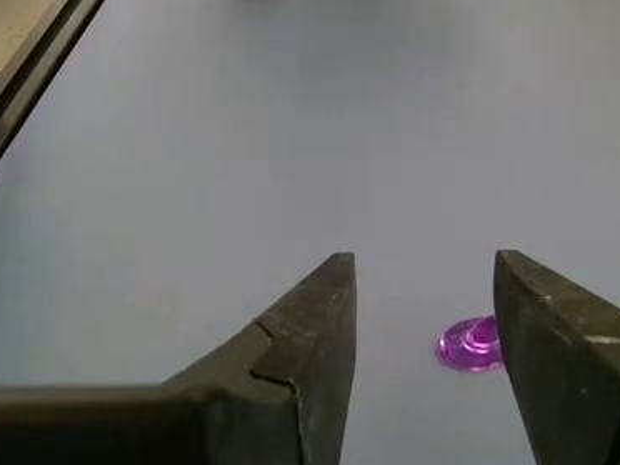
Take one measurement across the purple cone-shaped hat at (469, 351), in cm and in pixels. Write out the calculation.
Physical size ≈ 1.4 cm
Opposite edges: (463, 320), (473, 372)
Apparent size = √((473 - 463)² + (372 - 320)²) = 53 px
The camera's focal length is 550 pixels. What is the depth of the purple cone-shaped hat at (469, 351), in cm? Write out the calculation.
Depth = focal length · physical size / apparent size = 550 · 1.4 / 53 = 14.5 cm
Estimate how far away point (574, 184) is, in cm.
18.3
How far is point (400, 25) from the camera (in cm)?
23.1
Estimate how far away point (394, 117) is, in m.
0.201
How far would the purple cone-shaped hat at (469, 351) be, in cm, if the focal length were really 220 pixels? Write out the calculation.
Depth = focal length · physical size / apparent size = 220 · 1.4 / 53 = 5.8 cm
